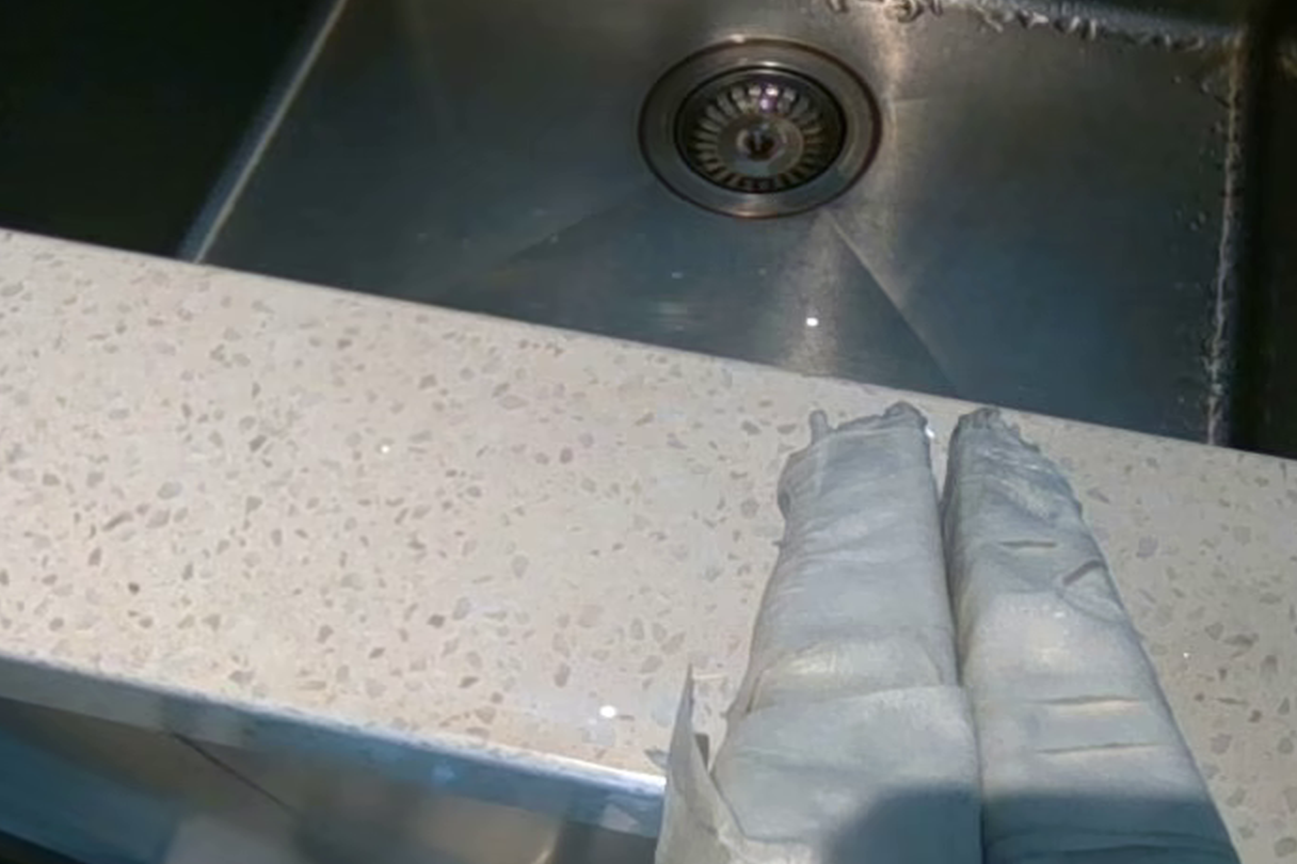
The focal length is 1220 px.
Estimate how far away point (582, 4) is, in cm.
63.6
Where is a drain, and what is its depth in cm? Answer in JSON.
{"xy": [761, 112], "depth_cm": 60.3}
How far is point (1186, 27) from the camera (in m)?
0.622
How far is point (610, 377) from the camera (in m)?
0.267
